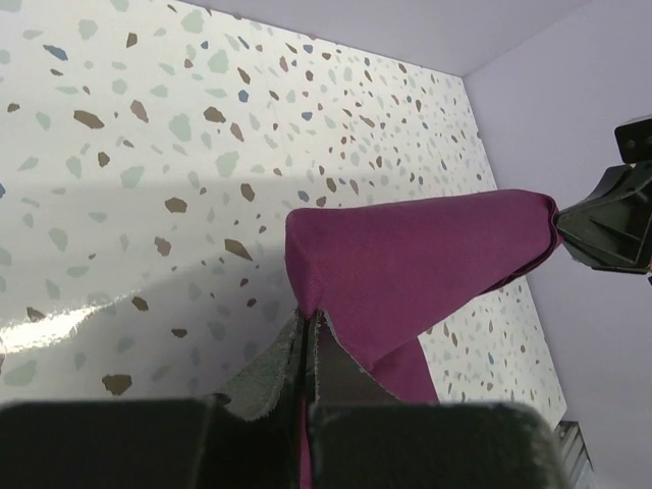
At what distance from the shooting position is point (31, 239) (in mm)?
266

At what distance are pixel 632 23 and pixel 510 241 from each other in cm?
60.2

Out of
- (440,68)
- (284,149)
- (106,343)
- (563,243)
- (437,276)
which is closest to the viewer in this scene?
(437,276)

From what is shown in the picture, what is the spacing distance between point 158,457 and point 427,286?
0.193 meters

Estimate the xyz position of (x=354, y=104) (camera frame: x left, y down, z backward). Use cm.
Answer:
(-3.0, -19.8, -54.7)

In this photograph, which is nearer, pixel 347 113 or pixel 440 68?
pixel 347 113

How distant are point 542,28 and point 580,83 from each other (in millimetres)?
119

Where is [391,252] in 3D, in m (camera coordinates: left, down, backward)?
(-0.028, 0.002, -0.191)

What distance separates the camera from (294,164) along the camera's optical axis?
44.6 centimetres

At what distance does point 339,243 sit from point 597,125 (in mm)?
717

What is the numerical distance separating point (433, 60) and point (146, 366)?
67.0 centimetres

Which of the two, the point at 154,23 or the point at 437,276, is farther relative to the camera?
the point at 154,23

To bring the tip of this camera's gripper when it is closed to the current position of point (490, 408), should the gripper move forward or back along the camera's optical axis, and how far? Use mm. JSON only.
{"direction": "back", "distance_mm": 115}

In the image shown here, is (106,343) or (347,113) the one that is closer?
(106,343)

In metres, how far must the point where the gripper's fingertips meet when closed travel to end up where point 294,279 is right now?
0.014

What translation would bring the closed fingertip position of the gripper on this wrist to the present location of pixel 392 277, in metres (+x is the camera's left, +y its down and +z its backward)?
(-0.037, -0.010, -0.042)

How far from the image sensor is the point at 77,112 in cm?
30.5

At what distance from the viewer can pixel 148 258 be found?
315 mm

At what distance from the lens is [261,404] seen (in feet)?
0.219

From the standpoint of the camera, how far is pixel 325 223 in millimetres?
168

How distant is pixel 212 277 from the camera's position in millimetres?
348

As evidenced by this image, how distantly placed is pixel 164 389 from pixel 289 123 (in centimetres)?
30.6

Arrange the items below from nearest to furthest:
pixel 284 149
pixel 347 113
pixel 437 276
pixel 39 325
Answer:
pixel 437 276 → pixel 39 325 → pixel 284 149 → pixel 347 113

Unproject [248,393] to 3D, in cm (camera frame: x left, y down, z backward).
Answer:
(1.6, 2.7, -7.5)

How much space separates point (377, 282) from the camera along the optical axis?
182 millimetres

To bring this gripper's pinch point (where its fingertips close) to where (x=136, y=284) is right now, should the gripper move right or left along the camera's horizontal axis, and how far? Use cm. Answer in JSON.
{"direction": "left", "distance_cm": 14.3}

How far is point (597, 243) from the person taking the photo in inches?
13.48
